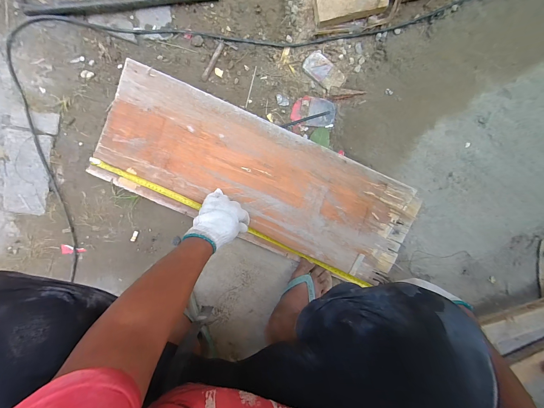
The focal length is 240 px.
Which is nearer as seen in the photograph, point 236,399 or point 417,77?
point 236,399

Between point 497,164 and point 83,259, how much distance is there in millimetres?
1174

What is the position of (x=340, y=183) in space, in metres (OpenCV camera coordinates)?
(0.181, -0.053, 0.645)

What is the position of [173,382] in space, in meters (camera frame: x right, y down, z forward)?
(-0.144, 0.259, 0.355)

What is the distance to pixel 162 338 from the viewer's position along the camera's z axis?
30.9cm

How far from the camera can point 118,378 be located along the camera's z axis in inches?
9.03

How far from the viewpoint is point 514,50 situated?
64.9cm

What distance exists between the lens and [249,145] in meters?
0.63

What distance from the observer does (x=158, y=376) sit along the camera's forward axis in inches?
14.35

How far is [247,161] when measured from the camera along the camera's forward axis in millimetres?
636

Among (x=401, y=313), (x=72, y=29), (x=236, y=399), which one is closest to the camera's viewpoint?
(x=401, y=313)

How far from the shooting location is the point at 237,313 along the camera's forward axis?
66.6cm

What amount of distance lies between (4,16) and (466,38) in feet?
3.77

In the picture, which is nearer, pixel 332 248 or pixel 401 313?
pixel 401 313

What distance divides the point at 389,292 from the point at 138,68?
72.0 centimetres

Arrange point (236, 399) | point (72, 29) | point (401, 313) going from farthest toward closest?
point (72, 29), point (236, 399), point (401, 313)

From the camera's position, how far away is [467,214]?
2.209 feet

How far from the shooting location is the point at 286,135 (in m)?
0.63

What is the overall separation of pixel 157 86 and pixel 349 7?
0.52 metres

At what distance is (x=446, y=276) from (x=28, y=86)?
1225mm

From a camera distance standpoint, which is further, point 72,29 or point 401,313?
point 72,29

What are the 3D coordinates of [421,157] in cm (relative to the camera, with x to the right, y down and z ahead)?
(41.0, -12.6, 66.8)

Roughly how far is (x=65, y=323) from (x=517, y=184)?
101.6cm
